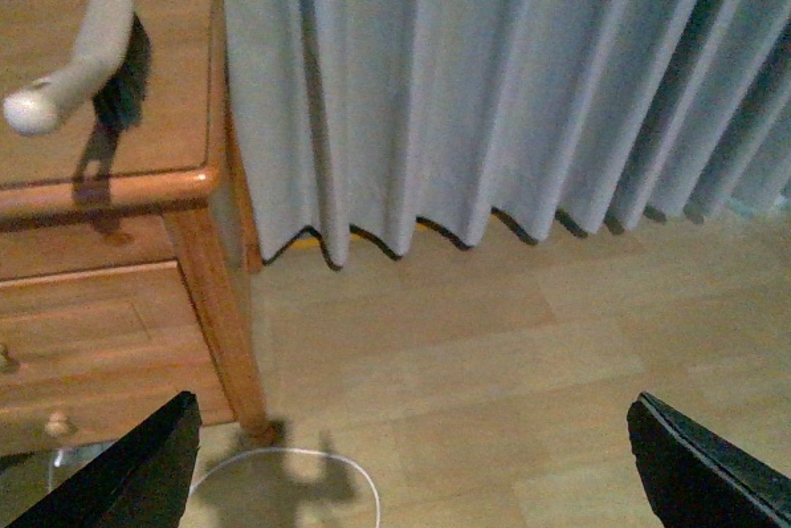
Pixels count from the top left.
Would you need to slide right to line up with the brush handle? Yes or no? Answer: no
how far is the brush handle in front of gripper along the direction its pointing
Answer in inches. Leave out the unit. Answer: 8.0
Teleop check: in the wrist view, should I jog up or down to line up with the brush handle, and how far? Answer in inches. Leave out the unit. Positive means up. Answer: +0.8
